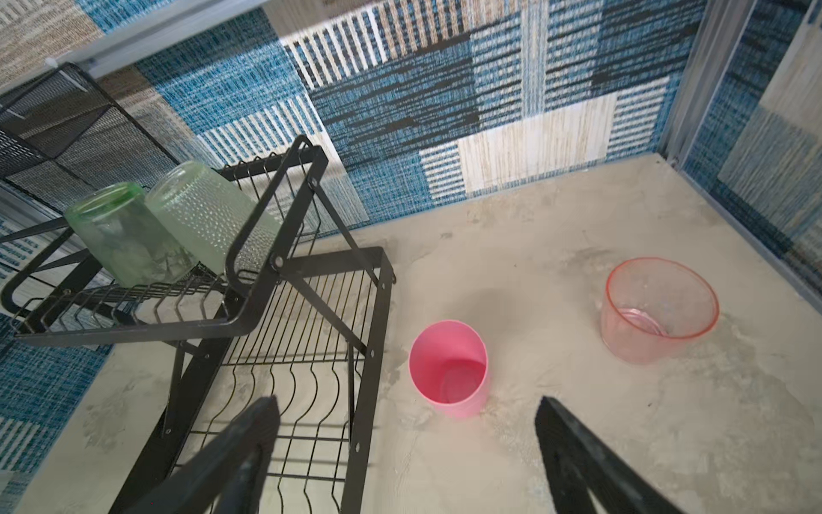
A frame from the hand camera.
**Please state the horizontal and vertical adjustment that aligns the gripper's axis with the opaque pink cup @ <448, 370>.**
Move the gripper 5.7 centimeters right and 20.5 centimeters down.

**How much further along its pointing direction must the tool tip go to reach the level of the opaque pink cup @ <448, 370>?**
Close to 20.7 centimeters.

